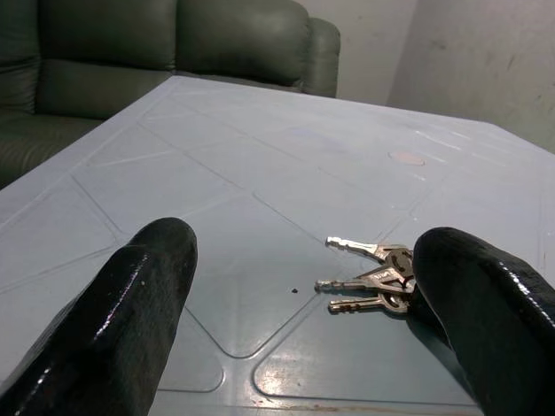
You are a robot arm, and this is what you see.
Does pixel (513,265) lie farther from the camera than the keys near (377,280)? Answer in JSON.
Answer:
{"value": false}
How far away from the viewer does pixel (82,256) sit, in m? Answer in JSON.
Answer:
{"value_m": 0.205}
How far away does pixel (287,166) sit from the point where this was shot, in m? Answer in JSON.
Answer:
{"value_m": 0.384}
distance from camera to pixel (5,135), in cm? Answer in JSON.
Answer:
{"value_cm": 97.9}
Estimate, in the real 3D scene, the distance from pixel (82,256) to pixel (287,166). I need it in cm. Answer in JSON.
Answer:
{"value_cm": 22.8}
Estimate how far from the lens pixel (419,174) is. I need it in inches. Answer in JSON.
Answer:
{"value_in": 16.9}
